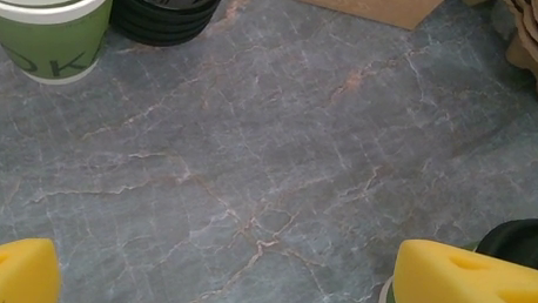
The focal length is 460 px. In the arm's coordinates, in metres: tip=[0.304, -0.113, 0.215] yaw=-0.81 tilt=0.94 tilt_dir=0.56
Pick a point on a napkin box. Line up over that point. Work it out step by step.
Napkin box: at (394, 1)
Spot straight below the gripper: (140, 299)
Offset right in the image ≈ 0.187 m
Offset up in the image ≈ 0.221 m
Image right, in the arm's axes = (cos(yaw), sin(yaw)) = (cos(-0.81), sin(-0.81)) = (0.689, -0.724)
Image up, in the arm's axes = (-sin(yaw), cos(yaw)) = (0.724, 0.689)
Move = offset right * image right + offset up * image up = 0.187 * (0.689, -0.724) + 0.221 * (0.724, 0.689) = (0.289, 0.017) m
Target = tip + move = (0.304, -0.113) + (0.289, 0.017) = (0.593, -0.096) m
Distance to move = sqrt(0.289^2 + 0.017^2) = 0.289 m
Lined up to begin with (within 0.02 m)? 0.289 >= 0.02, so no
